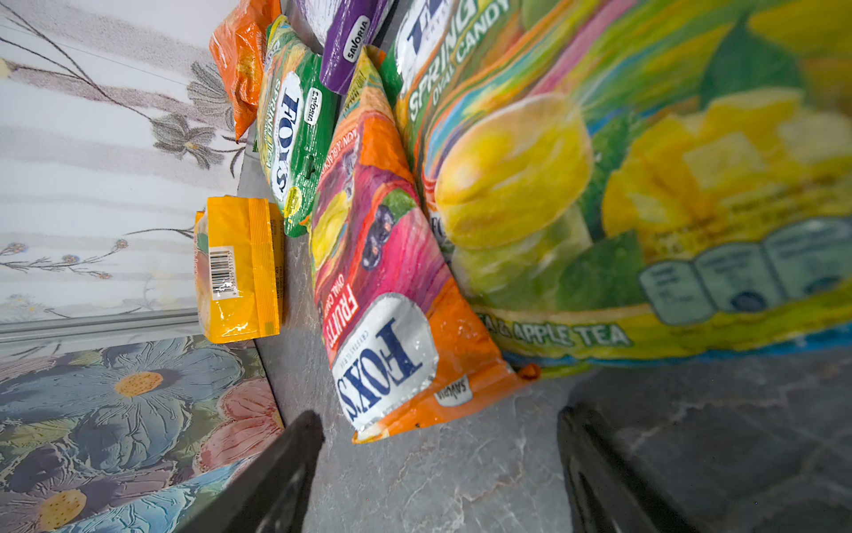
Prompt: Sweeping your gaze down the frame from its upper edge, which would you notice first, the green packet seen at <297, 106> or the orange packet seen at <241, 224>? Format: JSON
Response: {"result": "the green packet"}

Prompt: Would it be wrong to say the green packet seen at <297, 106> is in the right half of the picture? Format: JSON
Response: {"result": "yes"}

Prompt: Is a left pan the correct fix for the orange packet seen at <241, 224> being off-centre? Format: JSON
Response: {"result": "yes"}

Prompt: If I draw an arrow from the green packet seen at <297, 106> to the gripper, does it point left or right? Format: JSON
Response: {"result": "right"}

